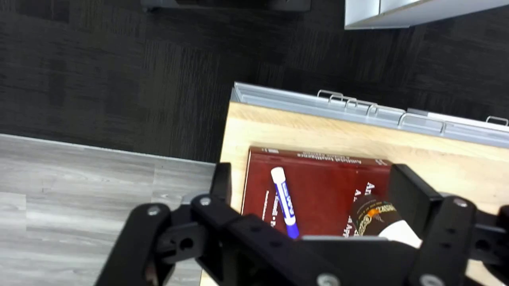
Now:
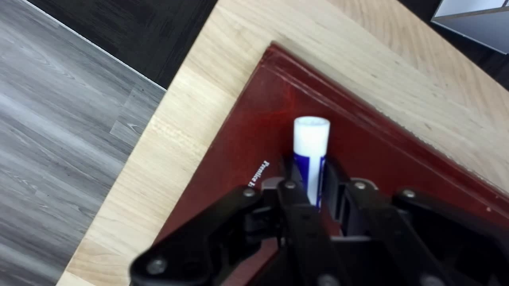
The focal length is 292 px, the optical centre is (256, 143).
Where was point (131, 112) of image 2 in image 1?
[160, 186]
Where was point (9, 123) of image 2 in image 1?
[74, 235]
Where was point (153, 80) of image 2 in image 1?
[167, 156]
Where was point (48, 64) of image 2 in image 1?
[87, 179]
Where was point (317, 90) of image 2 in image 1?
[273, 160]
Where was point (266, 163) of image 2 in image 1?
[267, 192]
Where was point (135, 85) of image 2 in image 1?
[155, 165]
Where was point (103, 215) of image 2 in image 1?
hidden
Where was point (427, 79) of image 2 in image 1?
[314, 132]
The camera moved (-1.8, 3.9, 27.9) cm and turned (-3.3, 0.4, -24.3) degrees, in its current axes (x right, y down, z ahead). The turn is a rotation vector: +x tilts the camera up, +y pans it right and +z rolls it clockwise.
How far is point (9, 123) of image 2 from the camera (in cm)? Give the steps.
Same point in image 1: (74, 235)
Lens distortion: small
Without the rotation = (74, 235) rotated by (3.3, -0.4, 24.3) degrees = (55, 135)
Parallax in x = 55 - 9 = 46 px
Pixels from centre = 55 - 256 = -201 px
Depth = (focal length * move right - pixels from centre * move ahead) / parallax = (292 * (-1.8) - (-201) * 27.9) / 46 = (-525.6 - (-5607.9)) / 46 = 5082.3 / 46 = 110.5 cm
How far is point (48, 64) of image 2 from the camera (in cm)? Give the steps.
Same point in image 1: (87, 179)
Lens distortion: small
Without the rotation = (87, 179) rotated by (3.3, -0.4, 24.3) degrees = (88, 89)
Parallax in x = 88 - 48 = 40 px
Pixels from centre = 88 - 256 = -168 px
Depth = (focal length * move right - pixels from centre * move ahead) / parallax = (292 * (-1.8) - (-168) * 27.9) / 40 = (-525.6 - (-4687.2)) / 40 = 4161.6 / 40 = 104.0 cm
